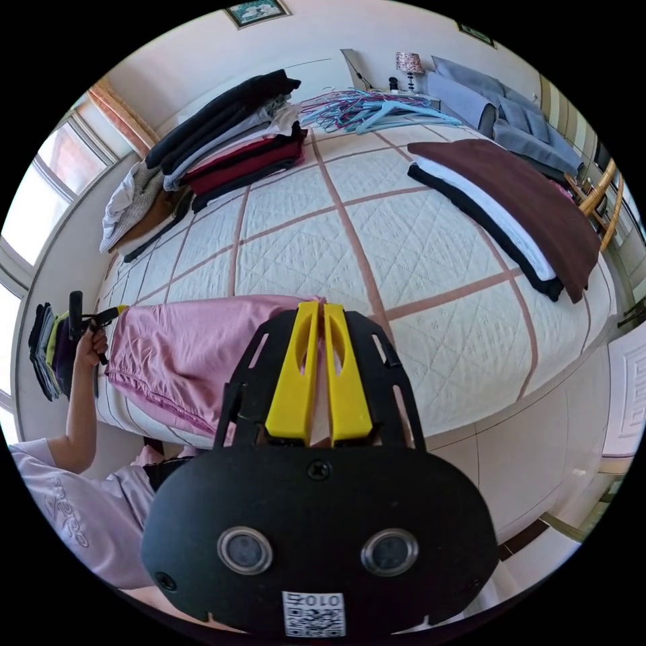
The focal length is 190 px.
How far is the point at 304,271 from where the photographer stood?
0.655 feet

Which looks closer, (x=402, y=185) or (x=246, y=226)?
(x=402, y=185)

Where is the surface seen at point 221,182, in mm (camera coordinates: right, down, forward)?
(-220, -315, 296)

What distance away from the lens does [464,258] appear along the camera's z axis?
0.159 metres

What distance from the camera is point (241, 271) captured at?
0.223 m

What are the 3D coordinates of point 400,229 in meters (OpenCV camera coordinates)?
(0.087, -0.114, 0.188)

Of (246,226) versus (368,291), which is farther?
(246,226)

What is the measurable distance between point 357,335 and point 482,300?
0.489 feet

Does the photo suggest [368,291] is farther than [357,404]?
Yes

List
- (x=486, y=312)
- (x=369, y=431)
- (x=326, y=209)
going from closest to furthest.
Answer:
(x=369, y=431), (x=486, y=312), (x=326, y=209)

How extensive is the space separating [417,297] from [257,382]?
6.08 inches

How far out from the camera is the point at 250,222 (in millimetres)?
258

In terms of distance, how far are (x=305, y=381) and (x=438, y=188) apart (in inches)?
11.50

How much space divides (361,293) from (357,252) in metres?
0.051

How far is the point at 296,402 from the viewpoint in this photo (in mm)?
68

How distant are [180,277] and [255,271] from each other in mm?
174

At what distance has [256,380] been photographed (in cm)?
7.4

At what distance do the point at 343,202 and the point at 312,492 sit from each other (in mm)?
285

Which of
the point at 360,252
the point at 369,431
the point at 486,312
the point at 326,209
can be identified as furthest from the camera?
the point at 326,209

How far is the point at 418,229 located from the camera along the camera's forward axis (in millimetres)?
183

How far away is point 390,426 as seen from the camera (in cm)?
6.0

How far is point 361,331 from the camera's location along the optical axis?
0.316ft

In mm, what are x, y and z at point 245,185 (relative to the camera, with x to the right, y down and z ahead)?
(-168, -308, 314)
